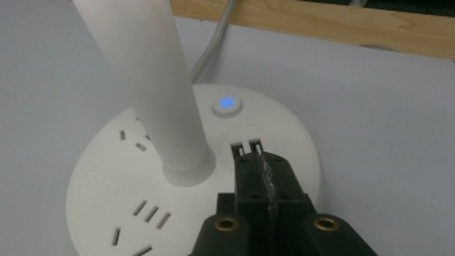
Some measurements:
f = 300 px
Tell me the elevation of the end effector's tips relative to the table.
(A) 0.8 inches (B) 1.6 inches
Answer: B
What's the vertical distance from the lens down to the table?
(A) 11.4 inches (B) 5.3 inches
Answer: B
